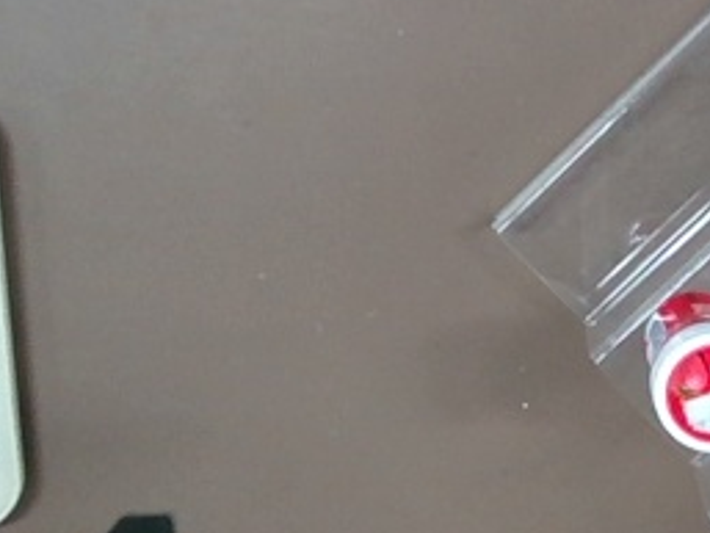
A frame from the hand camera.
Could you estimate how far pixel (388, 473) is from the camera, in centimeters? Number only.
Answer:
66.6
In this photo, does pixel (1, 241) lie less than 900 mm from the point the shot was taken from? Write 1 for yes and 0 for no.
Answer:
1
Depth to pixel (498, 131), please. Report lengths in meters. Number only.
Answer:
0.612
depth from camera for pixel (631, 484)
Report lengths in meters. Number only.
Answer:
0.639
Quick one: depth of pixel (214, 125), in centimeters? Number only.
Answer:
64.5
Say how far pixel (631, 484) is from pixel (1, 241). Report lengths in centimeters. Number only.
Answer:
38.9
